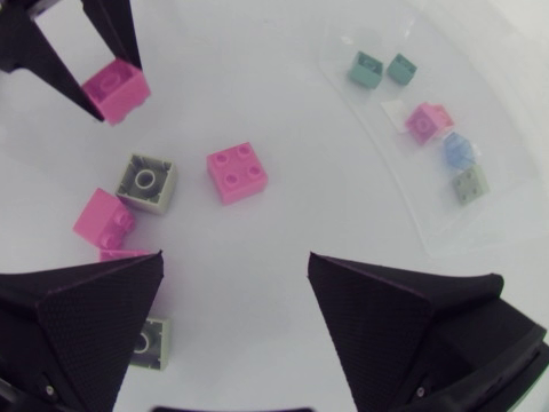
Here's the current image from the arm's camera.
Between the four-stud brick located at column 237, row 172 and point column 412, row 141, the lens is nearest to the four-stud brick located at column 237, row 172.
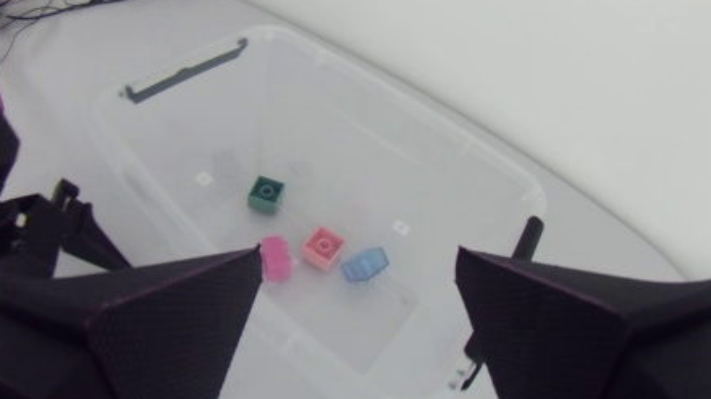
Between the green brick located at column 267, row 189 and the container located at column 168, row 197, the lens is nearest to the container.
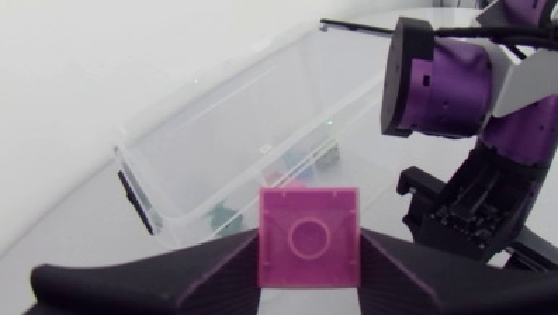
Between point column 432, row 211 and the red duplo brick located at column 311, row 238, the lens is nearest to the red duplo brick located at column 311, row 238.
